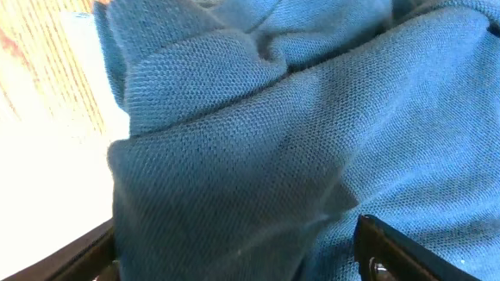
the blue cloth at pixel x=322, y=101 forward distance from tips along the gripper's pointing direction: 1.5 centimetres
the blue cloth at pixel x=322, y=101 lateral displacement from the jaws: right 2.4 centimetres
